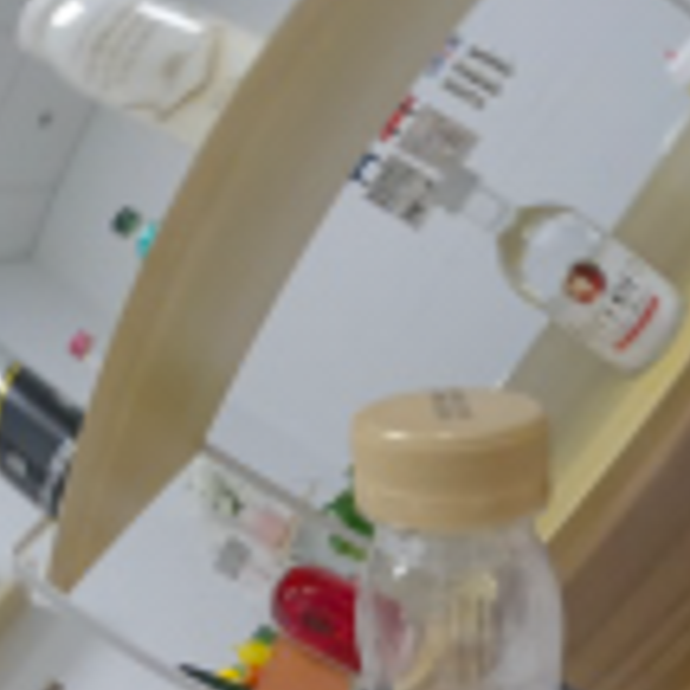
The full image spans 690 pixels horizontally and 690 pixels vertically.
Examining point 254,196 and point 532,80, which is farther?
point 532,80

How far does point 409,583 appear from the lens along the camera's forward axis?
0.286 ft

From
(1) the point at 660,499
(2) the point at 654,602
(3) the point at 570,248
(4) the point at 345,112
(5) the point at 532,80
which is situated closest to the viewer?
(3) the point at 570,248

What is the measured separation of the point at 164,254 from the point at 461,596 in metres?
0.15

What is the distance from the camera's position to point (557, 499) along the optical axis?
0.19 metres

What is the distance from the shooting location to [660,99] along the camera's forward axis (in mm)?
1706

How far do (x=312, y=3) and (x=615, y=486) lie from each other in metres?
0.19

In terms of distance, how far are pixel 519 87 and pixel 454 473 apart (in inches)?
80.89

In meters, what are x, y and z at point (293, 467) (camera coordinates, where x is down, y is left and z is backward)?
(0.443, 0.197, -2.035)

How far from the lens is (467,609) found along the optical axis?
8.4 cm

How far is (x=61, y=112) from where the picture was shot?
192.6 centimetres

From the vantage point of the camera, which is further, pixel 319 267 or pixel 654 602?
pixel 319 267

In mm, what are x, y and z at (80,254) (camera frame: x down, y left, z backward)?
(-418, 1166, -2252)

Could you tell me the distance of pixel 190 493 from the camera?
1.58 meters

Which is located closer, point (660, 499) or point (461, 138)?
point (660, 499)

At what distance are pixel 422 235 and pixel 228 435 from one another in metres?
0.99

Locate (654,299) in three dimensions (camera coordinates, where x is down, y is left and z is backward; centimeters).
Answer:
(-1.8, -10.5, -17.4)

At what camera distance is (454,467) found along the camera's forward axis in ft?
0.26

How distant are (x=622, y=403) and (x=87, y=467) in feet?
0.68

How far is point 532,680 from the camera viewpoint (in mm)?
85

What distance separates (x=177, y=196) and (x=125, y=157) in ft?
7.43

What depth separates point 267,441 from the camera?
210.9 centimetres

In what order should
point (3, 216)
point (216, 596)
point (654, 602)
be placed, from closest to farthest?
1. point (654, 602)
2. point (216, 596)
3. point (3, 216)
